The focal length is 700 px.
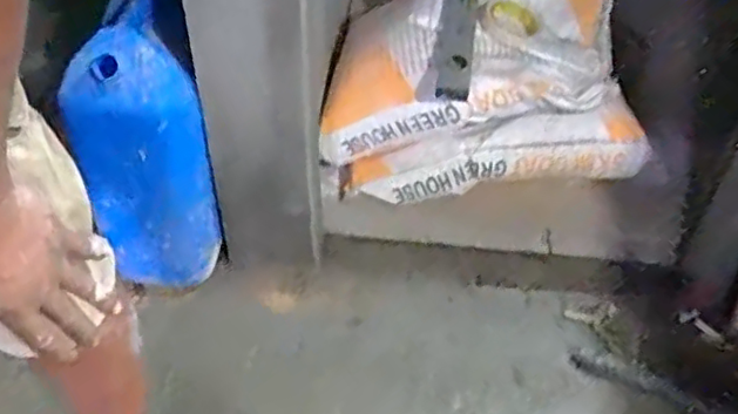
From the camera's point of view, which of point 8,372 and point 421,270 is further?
point 421,270

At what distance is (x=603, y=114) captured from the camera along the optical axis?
1.185 metres

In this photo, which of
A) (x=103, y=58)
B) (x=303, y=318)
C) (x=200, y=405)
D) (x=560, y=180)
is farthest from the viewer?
(x=560, y=180)

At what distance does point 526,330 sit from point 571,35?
528 mm

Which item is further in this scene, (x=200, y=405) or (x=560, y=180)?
(x=560, y=180)

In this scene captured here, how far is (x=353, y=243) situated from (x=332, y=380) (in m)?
0.297

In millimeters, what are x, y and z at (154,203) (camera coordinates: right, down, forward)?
(-302, -5, 972)

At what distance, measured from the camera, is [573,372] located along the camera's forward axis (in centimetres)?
105.9

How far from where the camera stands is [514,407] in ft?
3.352

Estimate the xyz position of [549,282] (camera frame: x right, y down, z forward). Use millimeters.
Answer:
(310, 129, 1238)

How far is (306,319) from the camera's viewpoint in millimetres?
1113

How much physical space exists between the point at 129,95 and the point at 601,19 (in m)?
0.814

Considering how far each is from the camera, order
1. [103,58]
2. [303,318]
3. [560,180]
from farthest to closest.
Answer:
[560,180] > [303,318] > [103,58]

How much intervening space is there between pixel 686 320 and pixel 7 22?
1091mm

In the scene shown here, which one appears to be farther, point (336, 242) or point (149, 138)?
point (336, 242)

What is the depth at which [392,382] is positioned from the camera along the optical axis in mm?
1045

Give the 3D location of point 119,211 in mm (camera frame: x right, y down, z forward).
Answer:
(-342, 7, 943)

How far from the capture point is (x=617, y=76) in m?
1.210

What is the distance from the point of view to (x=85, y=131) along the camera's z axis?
0.855m

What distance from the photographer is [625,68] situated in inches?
47.19

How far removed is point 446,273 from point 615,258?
11.32 inches

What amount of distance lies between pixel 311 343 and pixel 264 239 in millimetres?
176

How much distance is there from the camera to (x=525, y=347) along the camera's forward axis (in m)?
1.100
